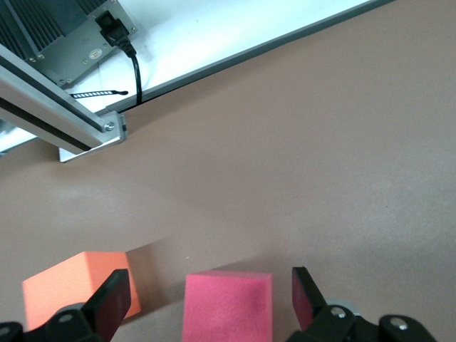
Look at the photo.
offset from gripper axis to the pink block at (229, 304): 0.4 inches to the right, then 1.4 inches down.
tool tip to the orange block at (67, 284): 5.4 inches.
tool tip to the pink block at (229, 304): 1.8 inches.
